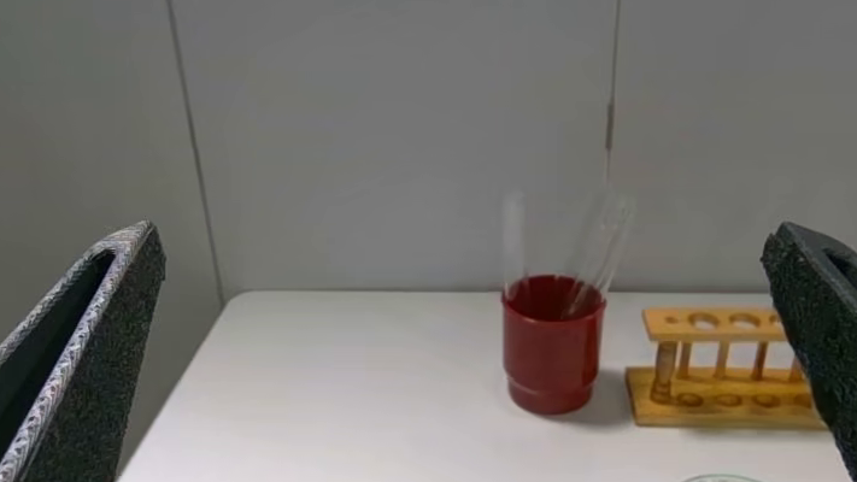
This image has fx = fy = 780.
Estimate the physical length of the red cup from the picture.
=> 4.4 inches
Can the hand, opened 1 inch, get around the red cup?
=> No
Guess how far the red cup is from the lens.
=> 23.2 inches
